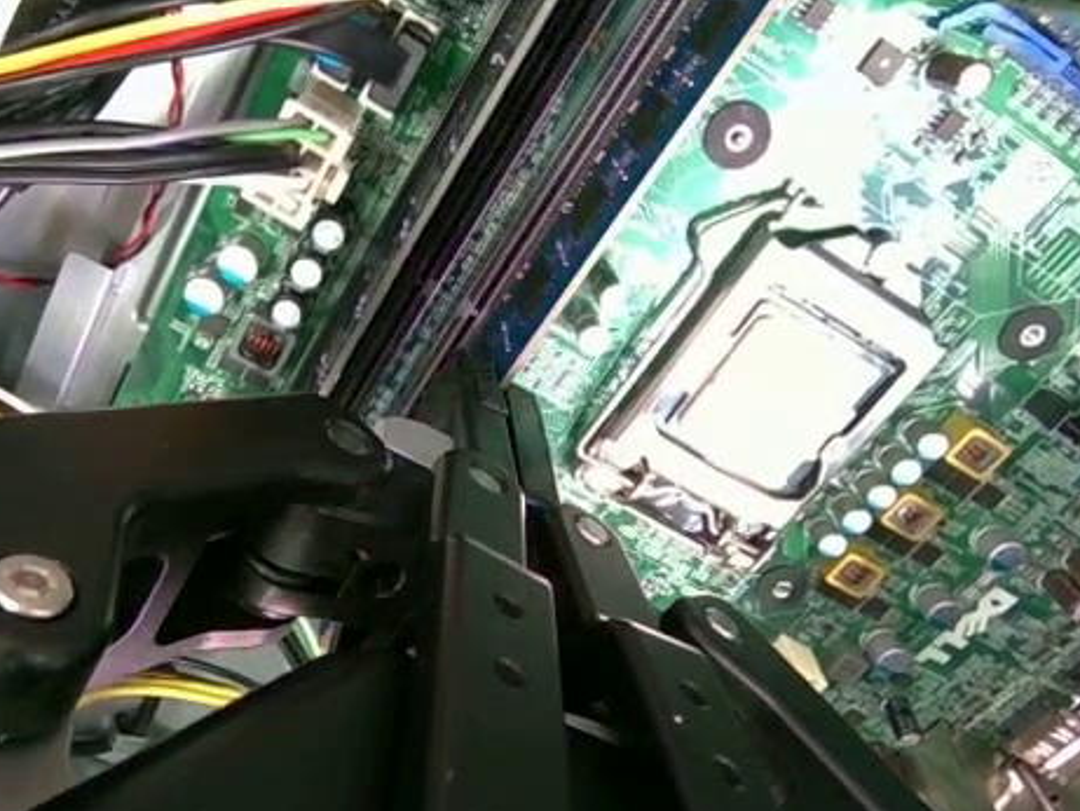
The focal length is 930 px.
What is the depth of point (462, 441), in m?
0.14
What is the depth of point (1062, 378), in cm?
19.0
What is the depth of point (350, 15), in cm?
13.0
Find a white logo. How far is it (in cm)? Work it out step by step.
Pixel: (999, 601)
Endpoints: (926, 663), (1008, 593)
Size in pixels = √((1008 - 926)² + (663 - 593)²) = 108 px
True size ≈ 2.5 cm
Depth = focal length · true size / size in pixels = 930 · 2.5 / 108 = 21.5 cm
